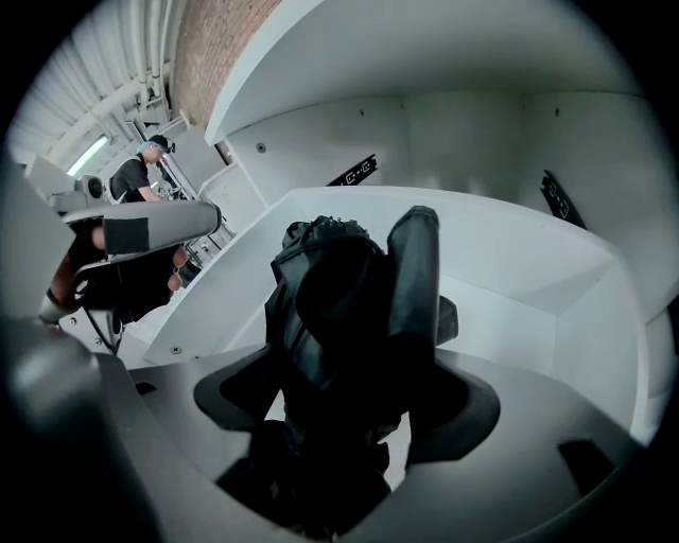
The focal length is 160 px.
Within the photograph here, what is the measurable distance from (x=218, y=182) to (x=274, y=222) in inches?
23.50

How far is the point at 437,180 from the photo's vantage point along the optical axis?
1.651 ft

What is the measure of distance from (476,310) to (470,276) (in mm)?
30

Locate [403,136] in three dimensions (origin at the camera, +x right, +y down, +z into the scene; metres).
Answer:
(0.208, -0.433, 0.413)

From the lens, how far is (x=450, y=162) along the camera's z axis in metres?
0.426

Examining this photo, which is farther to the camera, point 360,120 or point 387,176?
point 387,176

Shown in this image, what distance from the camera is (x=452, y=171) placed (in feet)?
1.451

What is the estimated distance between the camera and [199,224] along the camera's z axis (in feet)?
0.275

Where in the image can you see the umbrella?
[340, 308]

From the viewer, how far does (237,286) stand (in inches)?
7.06

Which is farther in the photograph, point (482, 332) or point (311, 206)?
point (311, 206)

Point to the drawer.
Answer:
(508, 255)

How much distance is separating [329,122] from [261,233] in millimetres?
233

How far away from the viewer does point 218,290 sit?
163mm

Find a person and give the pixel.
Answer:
[139, 175]

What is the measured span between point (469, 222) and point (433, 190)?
3.5 cm

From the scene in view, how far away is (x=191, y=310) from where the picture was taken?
143 mm

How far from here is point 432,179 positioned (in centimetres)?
51.5

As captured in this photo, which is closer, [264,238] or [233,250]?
[233,250]

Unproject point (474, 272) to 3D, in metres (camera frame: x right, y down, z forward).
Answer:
(0.115, 0.002, 0.114)
